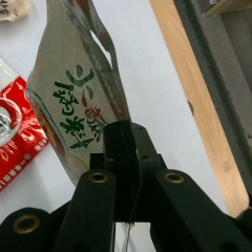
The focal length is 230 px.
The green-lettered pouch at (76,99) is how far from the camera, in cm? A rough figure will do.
13cm
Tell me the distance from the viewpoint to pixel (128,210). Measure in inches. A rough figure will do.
3in
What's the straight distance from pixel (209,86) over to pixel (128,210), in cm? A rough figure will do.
143cm
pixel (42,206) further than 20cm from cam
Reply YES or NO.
YES
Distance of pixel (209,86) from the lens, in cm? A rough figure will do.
140cm
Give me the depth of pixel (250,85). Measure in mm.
1563mm
